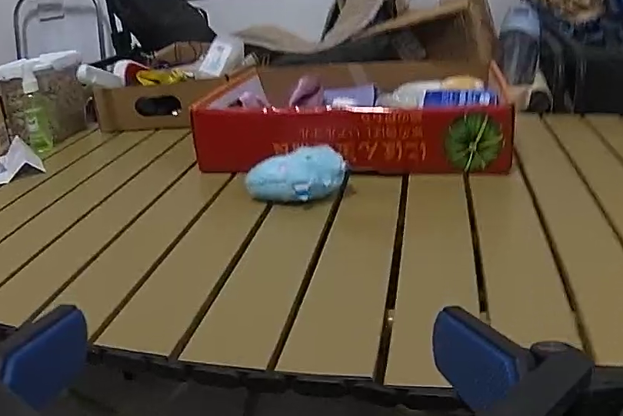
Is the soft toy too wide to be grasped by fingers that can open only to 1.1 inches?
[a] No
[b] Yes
b
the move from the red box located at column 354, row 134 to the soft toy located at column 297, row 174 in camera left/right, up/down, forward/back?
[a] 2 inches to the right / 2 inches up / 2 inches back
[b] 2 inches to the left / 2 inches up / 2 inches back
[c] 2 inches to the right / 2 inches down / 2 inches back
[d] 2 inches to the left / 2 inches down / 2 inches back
d
